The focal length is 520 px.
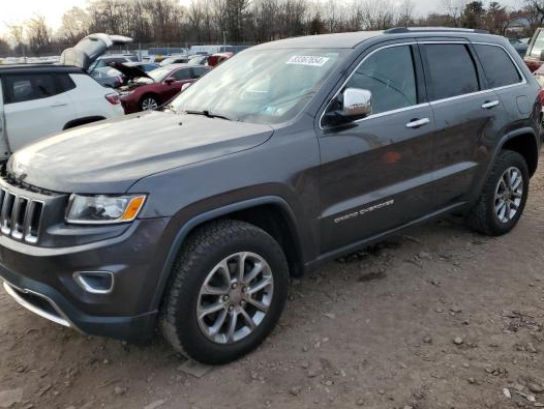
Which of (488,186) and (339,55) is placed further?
(488,186)

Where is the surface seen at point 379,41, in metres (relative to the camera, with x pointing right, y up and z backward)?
(0.76, 1.16, -3.71)

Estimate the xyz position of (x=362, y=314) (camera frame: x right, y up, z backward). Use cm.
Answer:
(62, -75, -360)

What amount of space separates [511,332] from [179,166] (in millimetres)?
2319

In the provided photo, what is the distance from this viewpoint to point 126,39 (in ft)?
30.1

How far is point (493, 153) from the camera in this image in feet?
14.8

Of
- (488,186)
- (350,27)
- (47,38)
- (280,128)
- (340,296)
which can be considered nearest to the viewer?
(280,128)

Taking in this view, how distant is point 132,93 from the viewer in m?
14.3

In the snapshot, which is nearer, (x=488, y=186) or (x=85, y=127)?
(x=85, y=127)

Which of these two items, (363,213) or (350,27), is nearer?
(363,213)

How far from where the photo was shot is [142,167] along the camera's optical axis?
2.71m

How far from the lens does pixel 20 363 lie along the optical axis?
3.13 metres

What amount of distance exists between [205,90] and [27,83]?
4.22 meters

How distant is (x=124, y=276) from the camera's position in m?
2.55

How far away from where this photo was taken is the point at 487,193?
15.1ft

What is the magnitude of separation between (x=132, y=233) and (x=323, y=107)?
1463 millimetres

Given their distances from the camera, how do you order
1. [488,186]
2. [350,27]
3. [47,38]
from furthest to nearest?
[47,38]
[350,27]
[488,186]

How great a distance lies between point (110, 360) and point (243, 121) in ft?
5.52

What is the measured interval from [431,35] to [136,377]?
130 inches

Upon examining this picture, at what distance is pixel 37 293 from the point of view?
105 inches

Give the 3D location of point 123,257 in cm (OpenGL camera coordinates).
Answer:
(-72, -25, -253)

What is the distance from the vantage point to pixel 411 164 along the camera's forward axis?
3.80 metres

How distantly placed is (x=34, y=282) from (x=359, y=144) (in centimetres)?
208
